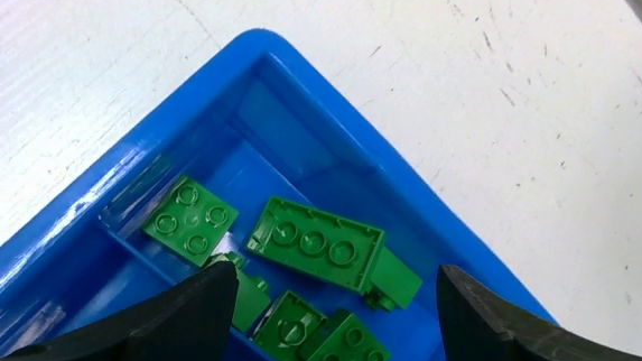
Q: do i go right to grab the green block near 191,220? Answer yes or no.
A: No.
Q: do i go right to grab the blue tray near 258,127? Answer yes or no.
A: No.
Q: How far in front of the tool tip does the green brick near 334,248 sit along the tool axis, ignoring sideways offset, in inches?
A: About 1.7 in along the axis.
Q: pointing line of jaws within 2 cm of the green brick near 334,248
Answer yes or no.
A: No.
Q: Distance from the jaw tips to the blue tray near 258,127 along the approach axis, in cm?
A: 8.7 cm ahead.
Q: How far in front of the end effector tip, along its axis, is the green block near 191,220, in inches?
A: 1.7 in along the approach axis.
